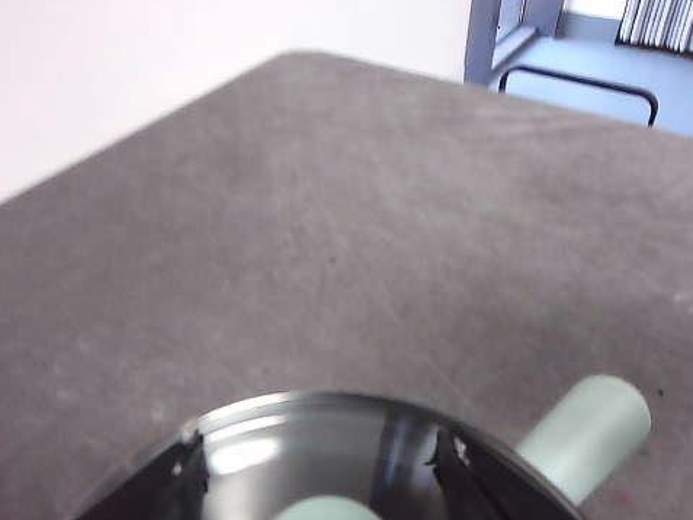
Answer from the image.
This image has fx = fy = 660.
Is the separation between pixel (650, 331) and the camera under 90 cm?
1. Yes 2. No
1. Yes
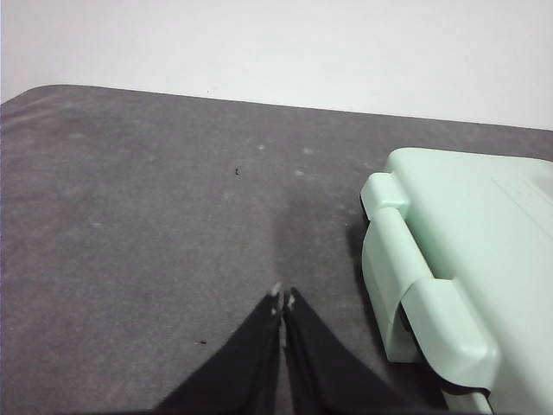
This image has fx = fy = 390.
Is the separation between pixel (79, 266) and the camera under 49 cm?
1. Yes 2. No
1. Yes
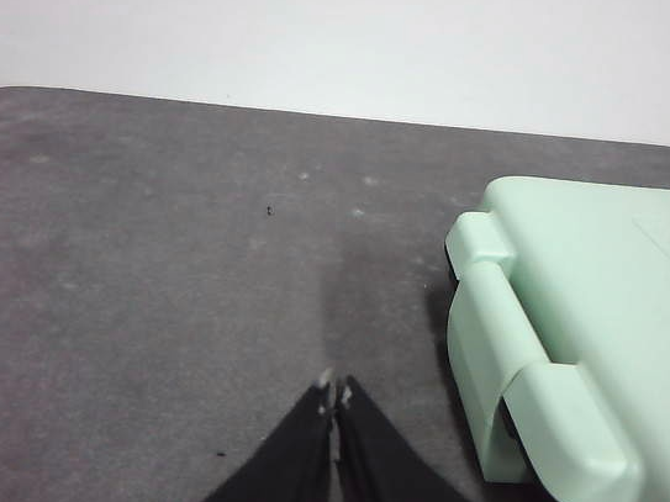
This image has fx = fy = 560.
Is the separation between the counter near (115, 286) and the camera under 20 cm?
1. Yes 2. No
2. No
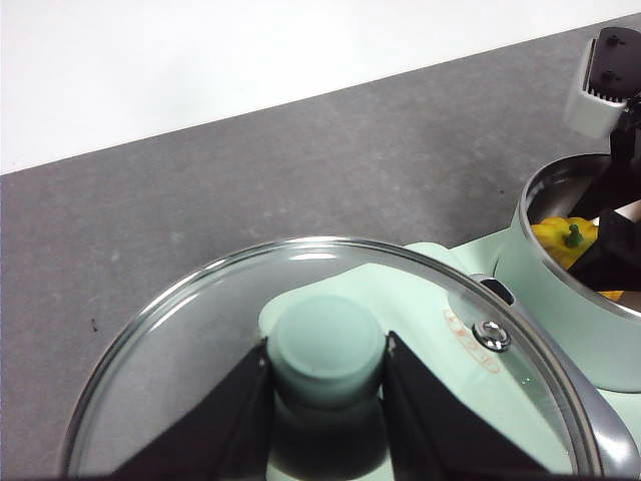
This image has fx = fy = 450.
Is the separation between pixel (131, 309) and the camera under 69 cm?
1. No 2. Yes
2. Yes
